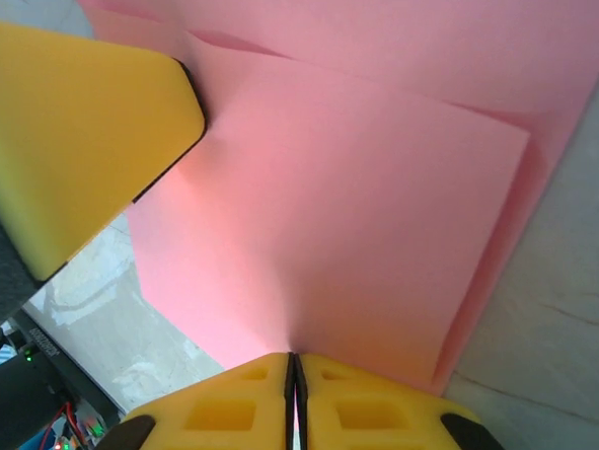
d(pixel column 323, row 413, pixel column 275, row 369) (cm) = 1.8
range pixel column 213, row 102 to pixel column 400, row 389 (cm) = 6.3
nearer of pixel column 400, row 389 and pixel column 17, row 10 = pixel column 400, row 389
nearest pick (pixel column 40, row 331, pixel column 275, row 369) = pixel column 275, row 369
